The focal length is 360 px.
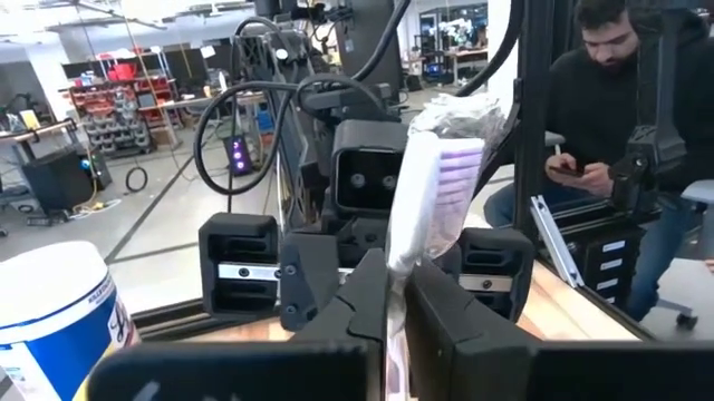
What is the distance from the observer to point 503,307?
0.686 feet

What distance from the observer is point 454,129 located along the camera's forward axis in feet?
0.313

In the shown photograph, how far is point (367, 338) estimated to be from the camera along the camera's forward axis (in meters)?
0.060

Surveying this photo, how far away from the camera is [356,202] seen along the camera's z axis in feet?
0.667

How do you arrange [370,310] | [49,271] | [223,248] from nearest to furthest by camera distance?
[370,310]
[223,248]
[49,271]

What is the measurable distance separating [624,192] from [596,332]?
0.359m

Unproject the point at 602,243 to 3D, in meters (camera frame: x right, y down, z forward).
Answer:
(0.489, 0.078, 0.722)

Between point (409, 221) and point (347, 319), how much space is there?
31mm

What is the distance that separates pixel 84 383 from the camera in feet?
1.259

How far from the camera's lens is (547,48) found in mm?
508

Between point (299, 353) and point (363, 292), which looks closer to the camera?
point (299, 353)

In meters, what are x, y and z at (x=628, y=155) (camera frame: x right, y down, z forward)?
(0.515, -0.095, 0.688)

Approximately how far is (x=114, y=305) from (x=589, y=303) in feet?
2.140

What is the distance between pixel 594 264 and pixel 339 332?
0.835 metres

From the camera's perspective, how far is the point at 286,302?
0.603ft

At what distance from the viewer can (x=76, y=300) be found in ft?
1.205

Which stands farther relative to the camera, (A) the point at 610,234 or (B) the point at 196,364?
(A) the point at 610,234

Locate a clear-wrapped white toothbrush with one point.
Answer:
(430, 194)
